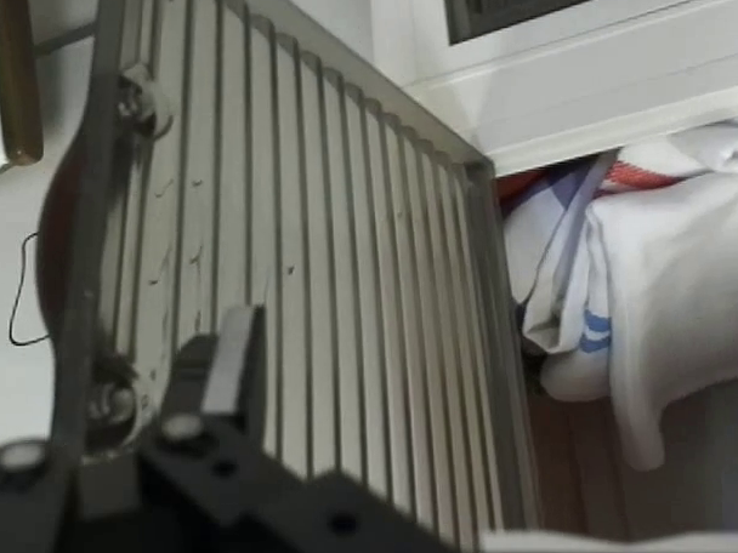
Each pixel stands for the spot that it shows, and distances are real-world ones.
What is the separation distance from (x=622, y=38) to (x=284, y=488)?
0.320 m

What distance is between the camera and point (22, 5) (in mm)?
882

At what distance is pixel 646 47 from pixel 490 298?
0.123m

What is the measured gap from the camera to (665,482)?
530 mm

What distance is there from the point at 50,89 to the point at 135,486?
0.956 metres

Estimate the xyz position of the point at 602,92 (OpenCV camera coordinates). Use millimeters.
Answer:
(96, -76, 367)

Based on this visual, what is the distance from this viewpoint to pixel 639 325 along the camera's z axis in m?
0.391

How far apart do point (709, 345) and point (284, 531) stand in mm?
401

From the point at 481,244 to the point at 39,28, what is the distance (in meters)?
0.839

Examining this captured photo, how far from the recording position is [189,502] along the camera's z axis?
0.105 meters

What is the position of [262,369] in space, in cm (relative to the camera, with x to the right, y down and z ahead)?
(-1.7, 1.5, 14.1)

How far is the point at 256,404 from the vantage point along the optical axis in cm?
13.1

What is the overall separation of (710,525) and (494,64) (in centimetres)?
29.9

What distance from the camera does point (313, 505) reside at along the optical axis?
0.312 feet

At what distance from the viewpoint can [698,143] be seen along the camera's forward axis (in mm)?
360

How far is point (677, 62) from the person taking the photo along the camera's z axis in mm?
360

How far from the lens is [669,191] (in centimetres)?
37.6

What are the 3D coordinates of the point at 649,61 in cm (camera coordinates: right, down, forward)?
(11.4, -8.8, 36.5)

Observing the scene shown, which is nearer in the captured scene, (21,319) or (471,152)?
(471,152)
